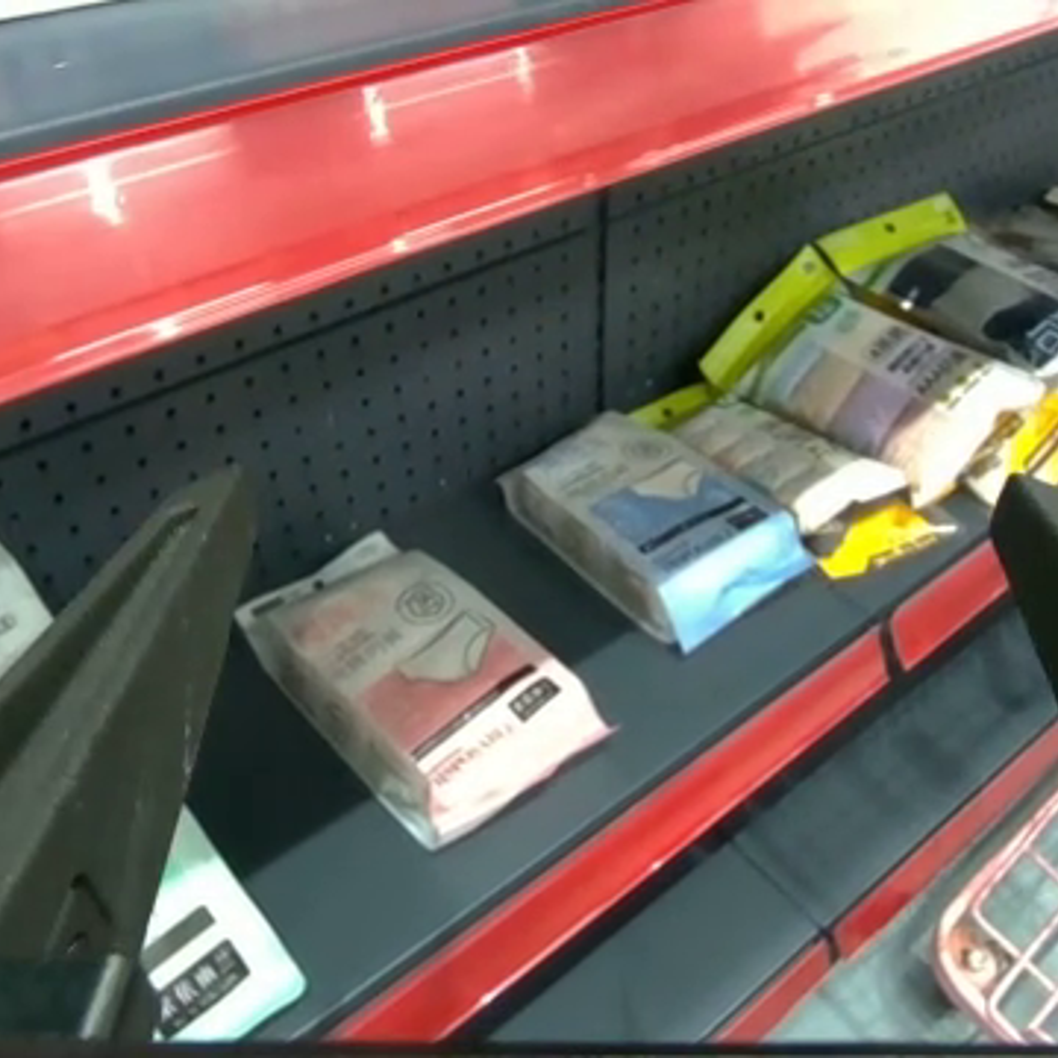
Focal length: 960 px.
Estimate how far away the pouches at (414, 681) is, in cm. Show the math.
Real size ≈ 12.0 cm
Edge pixels: (336, 749), (499, 609)
Size in the image = √((499 - 336)² + (749 - 609)²) = 215 px
Depth = focal length · real size / size in the image = 960 · 12.0 / 215 = 53.6 cm
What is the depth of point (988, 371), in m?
0.667
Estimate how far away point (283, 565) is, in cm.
65.8
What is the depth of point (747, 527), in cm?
60.6
